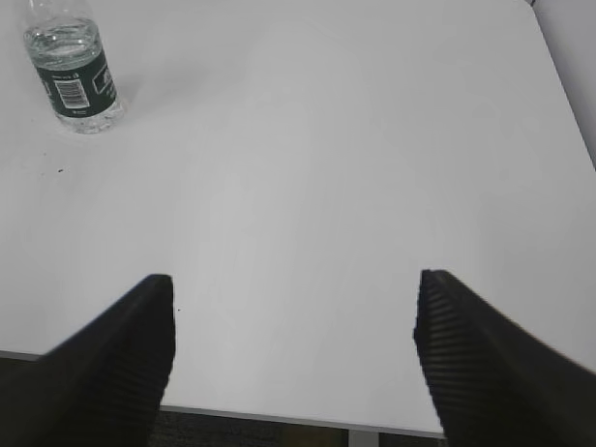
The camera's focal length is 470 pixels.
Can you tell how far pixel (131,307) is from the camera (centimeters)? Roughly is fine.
10
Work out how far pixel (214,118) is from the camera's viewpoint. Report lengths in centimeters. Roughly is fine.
48
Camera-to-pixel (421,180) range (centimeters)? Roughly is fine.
45
